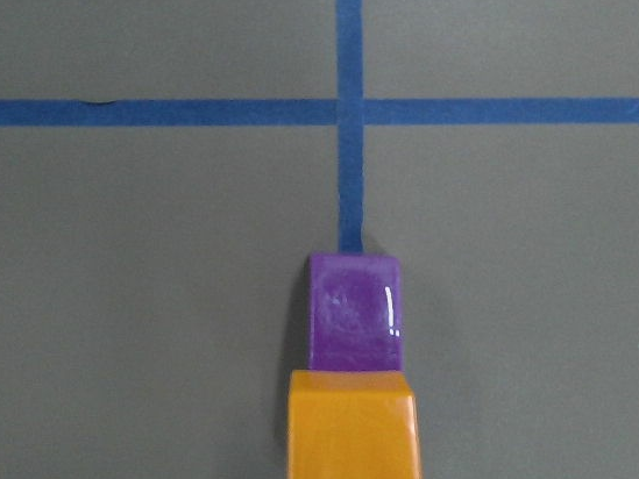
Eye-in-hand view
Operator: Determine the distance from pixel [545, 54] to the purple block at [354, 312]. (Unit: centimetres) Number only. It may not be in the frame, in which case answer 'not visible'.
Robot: 12.5
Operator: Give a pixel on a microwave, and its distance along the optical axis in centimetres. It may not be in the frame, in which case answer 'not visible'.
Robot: not visible
